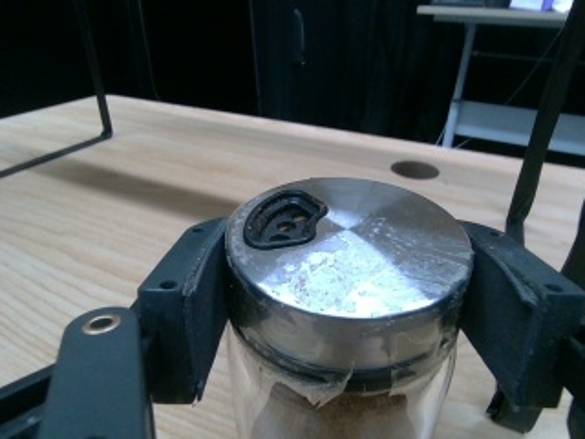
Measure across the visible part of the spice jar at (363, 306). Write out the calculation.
Actual span ≈ 4.5 cm
Edge pixels: (228, 309), (459, 305)
Span in the image = √((459 − 228)² + (309 − 305)²) = 231 px
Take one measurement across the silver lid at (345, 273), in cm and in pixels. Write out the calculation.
Actual span ≈ 4.5 cm
Edge pixels: (234, 273), (468, 273)
Span in the image = 468 − 234 = 234 px
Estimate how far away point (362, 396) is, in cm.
7.3
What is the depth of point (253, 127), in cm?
52.4
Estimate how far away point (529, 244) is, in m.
0.290
